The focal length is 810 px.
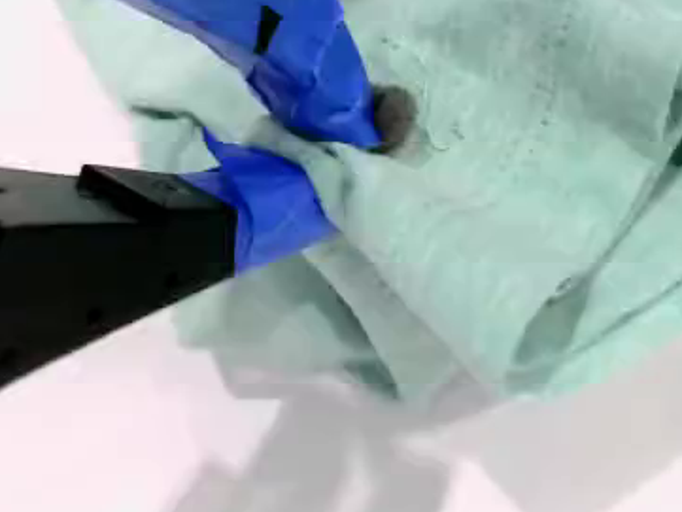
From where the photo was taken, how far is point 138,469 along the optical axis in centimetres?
21.1

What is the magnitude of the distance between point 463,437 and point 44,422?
4.64 inches

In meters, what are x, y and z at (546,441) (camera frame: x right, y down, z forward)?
(0.040, 0.040, 0.160)

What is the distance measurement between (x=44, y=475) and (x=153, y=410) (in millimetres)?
34

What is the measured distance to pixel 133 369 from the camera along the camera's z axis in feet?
0.731

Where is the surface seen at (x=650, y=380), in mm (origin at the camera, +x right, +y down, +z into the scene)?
(59, 26, 153)

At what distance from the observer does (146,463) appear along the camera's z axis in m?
0.210

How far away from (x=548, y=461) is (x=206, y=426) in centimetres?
8.5

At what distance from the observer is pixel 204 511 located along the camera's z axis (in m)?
0.197

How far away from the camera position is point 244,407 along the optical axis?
0.659ft

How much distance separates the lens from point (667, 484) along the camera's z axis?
0.479 feet

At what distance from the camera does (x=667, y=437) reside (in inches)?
5.83

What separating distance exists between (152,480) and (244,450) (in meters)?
0.026

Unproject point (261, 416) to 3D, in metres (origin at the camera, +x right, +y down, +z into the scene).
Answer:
(-0.017, 0.040, 0.198)

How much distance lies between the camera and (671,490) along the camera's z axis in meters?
0.145

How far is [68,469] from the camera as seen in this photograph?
0.223 metres
